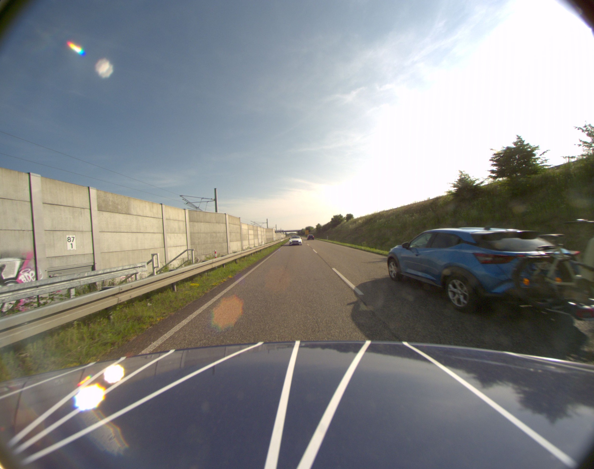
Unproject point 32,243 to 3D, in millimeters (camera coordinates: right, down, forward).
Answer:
(-9326, 229, 7335)

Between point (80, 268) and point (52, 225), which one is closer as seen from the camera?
point (52, 225)

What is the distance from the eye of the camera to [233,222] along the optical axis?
953 inches

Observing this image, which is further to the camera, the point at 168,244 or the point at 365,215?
the point at 365,215

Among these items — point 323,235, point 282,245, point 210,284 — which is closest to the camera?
point 210,284

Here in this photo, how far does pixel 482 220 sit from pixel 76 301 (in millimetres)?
18679

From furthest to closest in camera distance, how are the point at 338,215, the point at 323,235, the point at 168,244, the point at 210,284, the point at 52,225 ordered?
1. the point at 323,235
2. the point at 338,215
3. the point at 168,244
4. the point at 52,225
5. the point at 210,284

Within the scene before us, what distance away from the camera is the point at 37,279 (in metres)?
7.39

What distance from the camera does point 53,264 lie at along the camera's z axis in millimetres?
7930

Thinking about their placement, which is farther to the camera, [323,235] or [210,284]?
[323,235]

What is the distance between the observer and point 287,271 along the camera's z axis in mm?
9738

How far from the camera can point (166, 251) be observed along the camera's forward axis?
1450 cm

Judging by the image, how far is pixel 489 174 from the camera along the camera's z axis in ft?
42.7

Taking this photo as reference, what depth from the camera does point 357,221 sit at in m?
48.2

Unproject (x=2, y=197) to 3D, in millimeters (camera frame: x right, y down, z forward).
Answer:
(-9423, -1235, 6641)

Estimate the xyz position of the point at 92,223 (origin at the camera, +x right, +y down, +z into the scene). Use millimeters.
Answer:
(-9316, -602, 9466)

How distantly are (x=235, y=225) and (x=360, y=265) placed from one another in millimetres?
17991

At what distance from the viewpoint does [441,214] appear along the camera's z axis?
1723cm

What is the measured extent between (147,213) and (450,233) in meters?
19.8

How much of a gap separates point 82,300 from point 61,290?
2.72 ft

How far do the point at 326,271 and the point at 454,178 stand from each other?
14.6 meters

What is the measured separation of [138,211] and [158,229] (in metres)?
1.88

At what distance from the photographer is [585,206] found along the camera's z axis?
8414 mm
